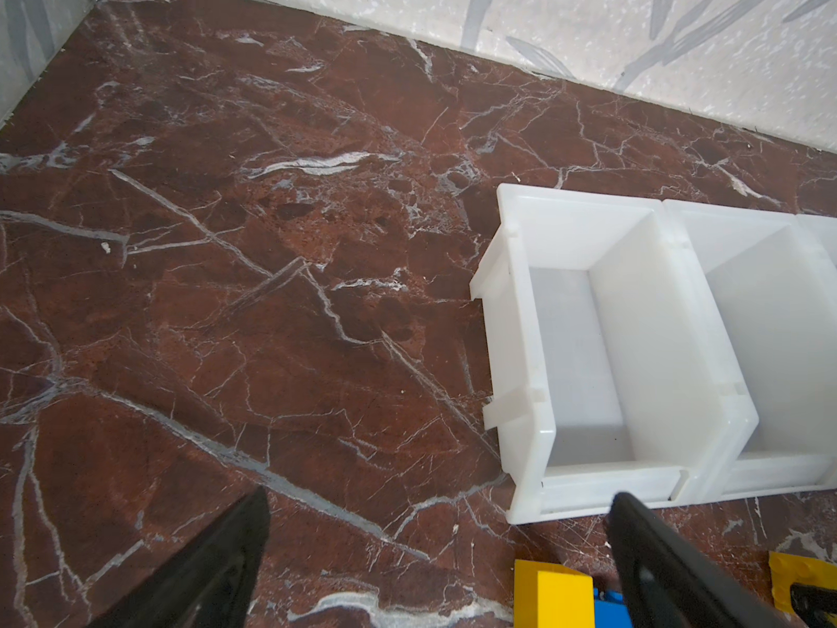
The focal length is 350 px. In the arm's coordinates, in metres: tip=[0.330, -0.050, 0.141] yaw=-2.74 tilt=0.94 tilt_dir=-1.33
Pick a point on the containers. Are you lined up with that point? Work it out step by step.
Containers: at (528, 337)
Going straight down, the gripper lands at: (388, 503)
Offset right in the picture ≈ 0.060 m
Offset up in the picture ≈ 0.071 m
Picture right, in the arm's axes = (cos(yaw), sin(yaw)) = (cos(-2.74), sin(-2.74)) = (-0.920, -0.391)
Picture up, in the arm's axes = (-sin(yaw), cos(yaw)) = (0.391, -0.920)
Move = offset right × picture right + offset up × picture up = 0.060 × (-0.920, -0.391) + 0.071 × (0.391, -0.920) = (-0.027, -0.089) m
New position = tip + move = (0.330, -0.050) + (-0.027, -0.089) = (0.303, -0.139) m
Distance to move = √((-0.027)² + (-0.089)²) = 0.093 m
Lined up (within 0.02 m)? 0.093 ≥ 0.02, so no
